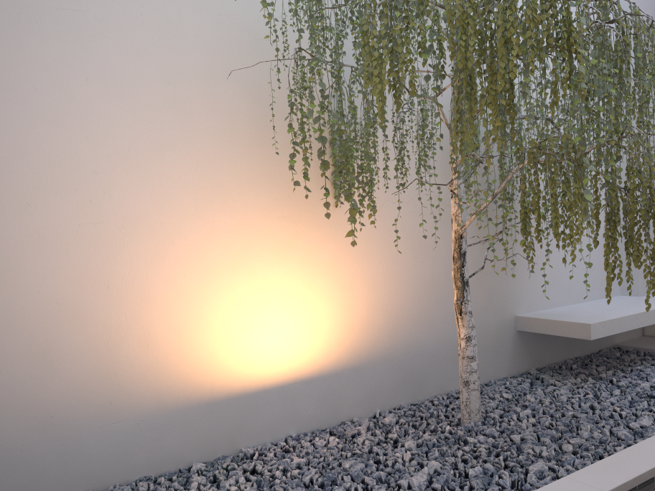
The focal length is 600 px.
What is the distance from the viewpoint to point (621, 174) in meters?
4.42

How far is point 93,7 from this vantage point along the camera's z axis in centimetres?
300

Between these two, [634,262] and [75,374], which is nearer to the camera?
[634,262]

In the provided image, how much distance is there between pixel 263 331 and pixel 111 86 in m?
1.28

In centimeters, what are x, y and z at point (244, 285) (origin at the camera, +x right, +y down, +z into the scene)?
(-39, 20, 323)

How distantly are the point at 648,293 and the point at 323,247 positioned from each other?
1737mm

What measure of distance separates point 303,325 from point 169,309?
642 millimetres

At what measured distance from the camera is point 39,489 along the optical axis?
2882 mm

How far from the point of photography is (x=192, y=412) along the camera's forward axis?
10.2 ft

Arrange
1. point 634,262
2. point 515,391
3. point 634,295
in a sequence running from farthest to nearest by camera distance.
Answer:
point 634,295
point 515,391
point 634,262

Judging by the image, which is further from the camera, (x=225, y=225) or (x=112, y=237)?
(x=225, y=225)

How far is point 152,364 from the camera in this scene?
3.06 m

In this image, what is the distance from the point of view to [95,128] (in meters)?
2.99

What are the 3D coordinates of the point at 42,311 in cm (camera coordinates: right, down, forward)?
(-111, 28, 290)

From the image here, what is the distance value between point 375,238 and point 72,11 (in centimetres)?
168

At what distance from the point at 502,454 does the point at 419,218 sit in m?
1.56

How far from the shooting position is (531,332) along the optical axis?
404cm

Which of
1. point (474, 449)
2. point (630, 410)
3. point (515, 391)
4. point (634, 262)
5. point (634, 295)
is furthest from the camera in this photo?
point (634, 295)

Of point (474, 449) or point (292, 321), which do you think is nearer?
point (474, 449)

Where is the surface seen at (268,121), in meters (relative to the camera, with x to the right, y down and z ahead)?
(-0.29, -0.62, 3.30)

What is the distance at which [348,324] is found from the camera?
3462 millimetres

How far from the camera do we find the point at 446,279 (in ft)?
12.3

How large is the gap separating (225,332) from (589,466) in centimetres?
185
